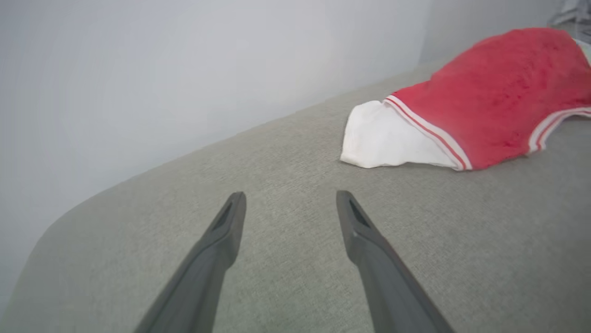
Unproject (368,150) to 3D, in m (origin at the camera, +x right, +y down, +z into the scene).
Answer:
(0.090, -0.012, 0.274)

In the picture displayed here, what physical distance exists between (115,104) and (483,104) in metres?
0.590

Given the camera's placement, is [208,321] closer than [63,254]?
Yes

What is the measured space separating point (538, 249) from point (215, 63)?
0.537 meters

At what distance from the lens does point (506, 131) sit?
248 mm

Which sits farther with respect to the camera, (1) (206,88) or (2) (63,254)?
(1) (206,88)

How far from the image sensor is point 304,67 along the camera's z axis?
1.822ft

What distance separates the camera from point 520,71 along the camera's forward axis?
26.3cm

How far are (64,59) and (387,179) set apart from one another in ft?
1.671

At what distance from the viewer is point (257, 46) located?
0.478 m

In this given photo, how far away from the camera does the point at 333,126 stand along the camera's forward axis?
344mm

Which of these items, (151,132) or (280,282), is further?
(151,132)

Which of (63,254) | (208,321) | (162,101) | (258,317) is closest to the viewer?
(208,321)

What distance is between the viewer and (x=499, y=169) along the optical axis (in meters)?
0.237

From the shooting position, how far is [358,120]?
12.68 inches

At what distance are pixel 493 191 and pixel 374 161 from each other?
11.9 centimetres

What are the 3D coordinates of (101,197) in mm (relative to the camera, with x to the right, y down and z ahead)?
(-285, 56, 326)

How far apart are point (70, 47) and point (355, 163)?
46.2 centimetres

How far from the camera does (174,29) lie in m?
0.391

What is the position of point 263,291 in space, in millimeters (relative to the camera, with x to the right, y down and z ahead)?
(-26, 112, 191)

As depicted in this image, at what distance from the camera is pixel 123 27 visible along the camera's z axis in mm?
352

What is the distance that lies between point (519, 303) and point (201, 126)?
55.7 cm

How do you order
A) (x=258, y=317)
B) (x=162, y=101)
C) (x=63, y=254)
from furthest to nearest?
(x=162, y=101)
(x=63, y=254)
(x=258, y=317)
